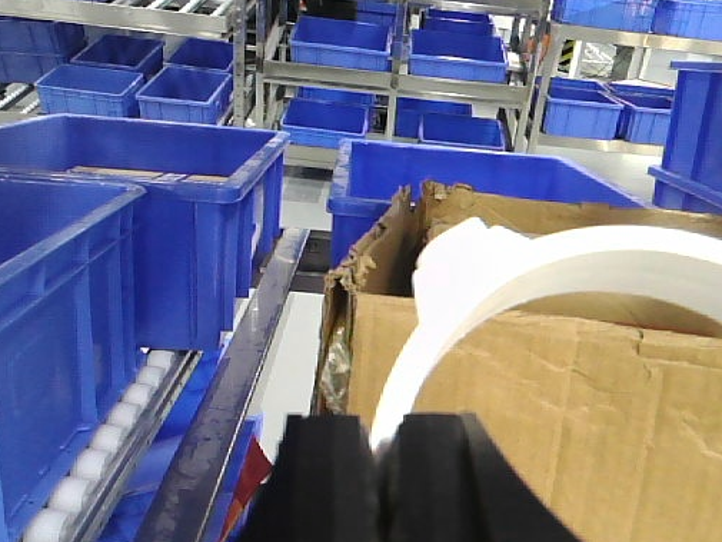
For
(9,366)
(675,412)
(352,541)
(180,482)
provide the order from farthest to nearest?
(180,482) → (9,366) → (675,412) → (352,541)

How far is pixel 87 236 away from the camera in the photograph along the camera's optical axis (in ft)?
1.63

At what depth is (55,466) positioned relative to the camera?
19.01 inches

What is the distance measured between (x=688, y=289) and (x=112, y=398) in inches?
20.25

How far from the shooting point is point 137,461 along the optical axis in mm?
563

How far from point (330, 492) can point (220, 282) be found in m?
0.61

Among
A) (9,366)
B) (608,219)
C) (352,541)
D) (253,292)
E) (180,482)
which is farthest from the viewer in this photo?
(253,292)

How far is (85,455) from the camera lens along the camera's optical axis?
0.52 m

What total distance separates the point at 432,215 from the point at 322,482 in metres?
0.50

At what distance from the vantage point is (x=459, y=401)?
0.34 m

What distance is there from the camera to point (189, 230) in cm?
64.9

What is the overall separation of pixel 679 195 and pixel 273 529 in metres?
1.04

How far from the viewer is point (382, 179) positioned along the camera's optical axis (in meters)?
1.02

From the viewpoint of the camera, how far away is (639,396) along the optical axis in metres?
0.32

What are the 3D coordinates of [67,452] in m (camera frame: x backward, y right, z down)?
(-0.500, -0.201, 0.125)

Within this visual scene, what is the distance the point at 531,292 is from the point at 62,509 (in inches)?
16.26

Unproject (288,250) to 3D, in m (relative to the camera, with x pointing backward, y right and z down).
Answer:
(-0.963, -0.098, -0.026)

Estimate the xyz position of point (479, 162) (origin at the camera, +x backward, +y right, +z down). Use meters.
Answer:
(-1.062, 0.177, -0.162)

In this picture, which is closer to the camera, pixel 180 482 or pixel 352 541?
pixel 352 541

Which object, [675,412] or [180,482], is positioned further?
[180,482]

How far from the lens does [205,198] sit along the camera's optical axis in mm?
637

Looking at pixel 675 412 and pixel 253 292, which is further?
pixel 253 292

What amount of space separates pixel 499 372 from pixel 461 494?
9.60 inches
